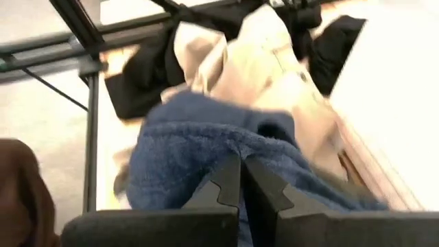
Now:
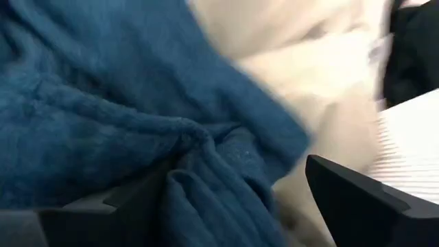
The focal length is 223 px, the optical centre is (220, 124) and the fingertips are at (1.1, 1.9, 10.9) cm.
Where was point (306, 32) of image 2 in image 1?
[264, 84]
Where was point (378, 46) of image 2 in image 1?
[304, 71]
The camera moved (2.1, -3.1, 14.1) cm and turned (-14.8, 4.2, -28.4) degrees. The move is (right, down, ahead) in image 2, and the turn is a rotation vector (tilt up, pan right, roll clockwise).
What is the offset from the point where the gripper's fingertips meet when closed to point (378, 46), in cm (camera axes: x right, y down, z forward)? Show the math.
Match in image 1: (304, 71)
Lens distortion: small
Corrected for the turn = (304, 71) rotated by (14.8, -4.2, 28.4) degrees = (322, 57)
Disparity in x = 322 - 378 = -56 px
Pixels from centre = 322 - 220 = 102 px
Depth = (focal length * move right - pixels from centre * move ahead) / disparity = (223 * 2.1 - 102 * 14.1) / (-56) = (468.3 - 1438.2) / (-56) = -969.9 / (-56) = 17.3 cm
Right of the camera: about 12.4 cm
Down from the camera: about -6.2 cm
Offset = (right, down, depth) - fingertips = (12.4, -6.2, 17.3) - (1.1, 1.9, 10.9) = (11.3, -8.1, 6.4) cm
If I closed now, would that point be between the fingertips? no
